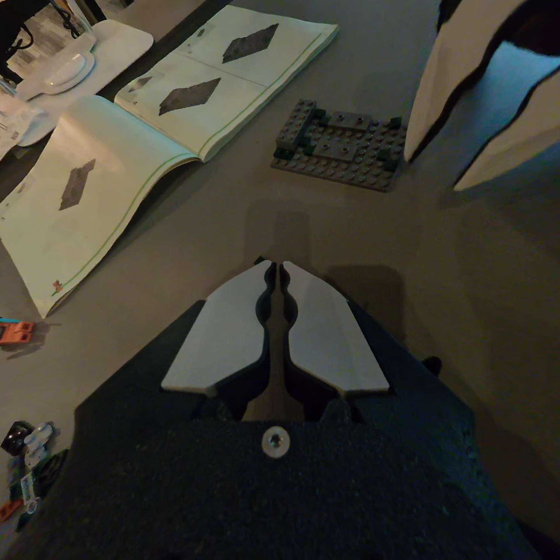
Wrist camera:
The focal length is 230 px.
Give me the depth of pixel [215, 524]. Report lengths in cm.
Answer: About 3.9 cm.
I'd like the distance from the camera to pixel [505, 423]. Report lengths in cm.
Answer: About 11.6 cm.
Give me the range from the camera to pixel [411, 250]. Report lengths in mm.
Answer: About 154 mm.
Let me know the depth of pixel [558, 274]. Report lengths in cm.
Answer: About 13.2 cm.
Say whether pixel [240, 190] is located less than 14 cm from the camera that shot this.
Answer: No.
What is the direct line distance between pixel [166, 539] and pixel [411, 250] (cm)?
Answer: About 16.8 cm.
